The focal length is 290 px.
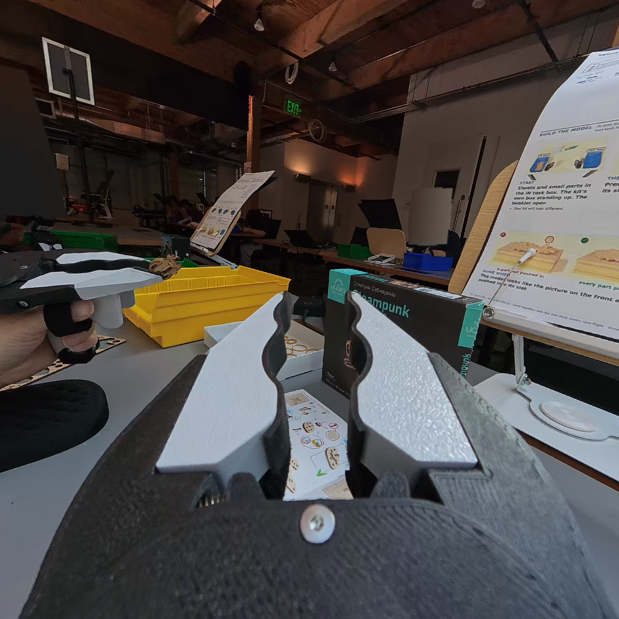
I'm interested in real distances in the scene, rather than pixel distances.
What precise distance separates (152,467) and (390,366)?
6.5 centimetres

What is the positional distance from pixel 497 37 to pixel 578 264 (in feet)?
15.448

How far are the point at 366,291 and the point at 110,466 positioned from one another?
31.2cm

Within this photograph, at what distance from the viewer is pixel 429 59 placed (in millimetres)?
4012

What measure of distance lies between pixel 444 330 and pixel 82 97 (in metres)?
2.942

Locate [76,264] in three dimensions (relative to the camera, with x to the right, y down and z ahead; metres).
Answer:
(-0.214, -0.039, 0.284)

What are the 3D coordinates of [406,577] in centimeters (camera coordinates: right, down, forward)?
(1.5, 4.1, 4.2)

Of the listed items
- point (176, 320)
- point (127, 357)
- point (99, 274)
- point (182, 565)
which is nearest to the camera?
point (182, 565)

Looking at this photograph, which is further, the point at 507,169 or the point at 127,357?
the point at 127,357

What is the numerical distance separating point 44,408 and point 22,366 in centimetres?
5.6

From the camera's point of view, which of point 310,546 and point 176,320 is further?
point 176,320

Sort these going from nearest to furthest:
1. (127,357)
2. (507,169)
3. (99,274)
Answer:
(99,274) → (507,169) → (127,357)

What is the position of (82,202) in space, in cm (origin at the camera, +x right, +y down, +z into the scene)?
(-316.2, -147.7, 435.7)

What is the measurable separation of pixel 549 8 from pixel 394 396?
488.4 cm

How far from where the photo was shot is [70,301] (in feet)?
0.838

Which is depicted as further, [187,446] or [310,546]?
[187,446]

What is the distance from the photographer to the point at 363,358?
0.100 m

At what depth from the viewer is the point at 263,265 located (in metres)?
4.615

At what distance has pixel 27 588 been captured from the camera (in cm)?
18.3

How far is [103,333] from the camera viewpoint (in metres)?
0.562

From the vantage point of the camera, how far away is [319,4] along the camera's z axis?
3627 mm

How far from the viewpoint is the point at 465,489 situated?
0.183 ft

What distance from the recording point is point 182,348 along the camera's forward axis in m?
0.524
